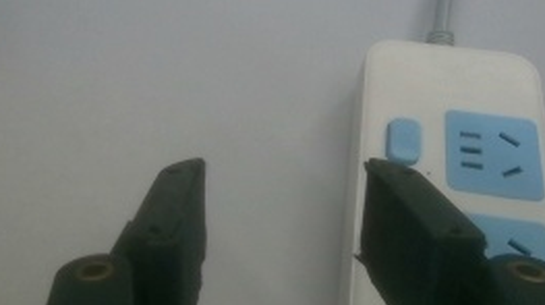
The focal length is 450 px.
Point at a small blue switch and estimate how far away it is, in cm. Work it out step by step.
Position in the image: (403, 127)
Edges: (386, 142), (419, 142)
Span in the image = 419 - 386 = 33 px
Actual span ≈ 1.2 cm
Distance from the camera = focal length · actual span / span in the image = 450 · 1.2 / 33 = 16.4 cm
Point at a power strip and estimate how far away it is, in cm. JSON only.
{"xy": [448, 111], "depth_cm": 17.3}
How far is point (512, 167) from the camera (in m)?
0.162
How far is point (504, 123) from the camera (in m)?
0.170
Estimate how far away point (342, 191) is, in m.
0.192
